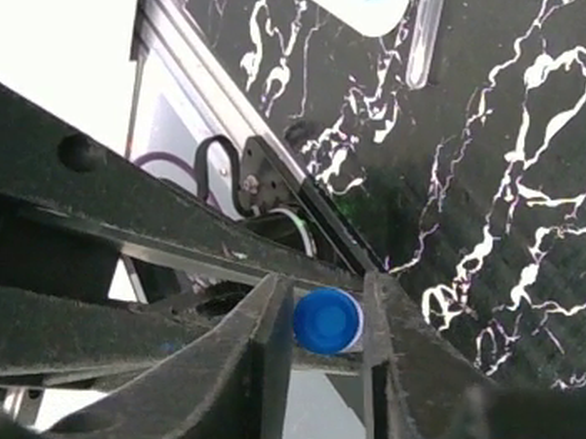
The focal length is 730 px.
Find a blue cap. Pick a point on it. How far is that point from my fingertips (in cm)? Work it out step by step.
Where the fingertips would meet: pixel (323, 287), depth ≈ 14.9 cm
Blue cap: pixel (328, 311), depth ≈ 14.2 cm
Ahead = object depth − fingertip depth = 14.2 − 14.9 = -0.7 cm
Right of the fingertips ≈ 0.1 cm
Down from the fingertips ≈ 0.4 cm
Distance = √(ahead² + right² + down²) = √((-0.7)² + 0.1² + 0.4²) = 0.8 cm
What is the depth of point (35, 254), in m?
0.164
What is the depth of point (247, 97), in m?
0.600
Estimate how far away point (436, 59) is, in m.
0.423
